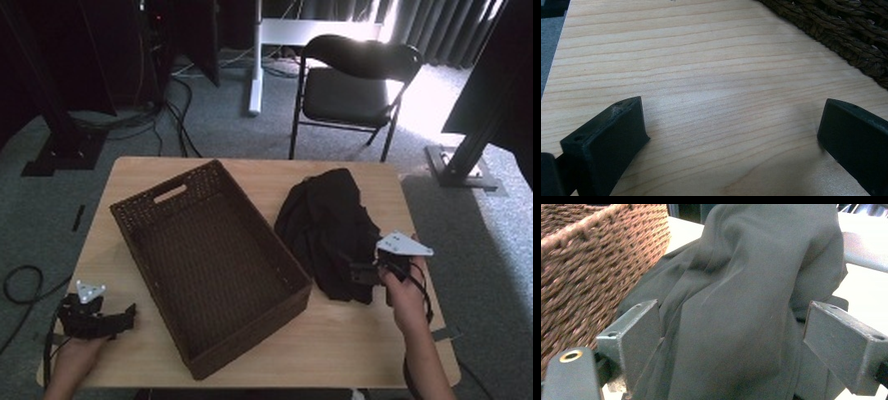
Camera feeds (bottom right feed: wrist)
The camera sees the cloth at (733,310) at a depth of 133 millimetres.
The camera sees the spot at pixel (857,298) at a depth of 272 millimetres.
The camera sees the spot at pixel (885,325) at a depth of 231 millimetres.
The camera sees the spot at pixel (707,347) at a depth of 127 millimetres.
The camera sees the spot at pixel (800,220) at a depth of 161 millimetres.
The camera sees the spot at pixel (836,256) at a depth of 183 millimetres.
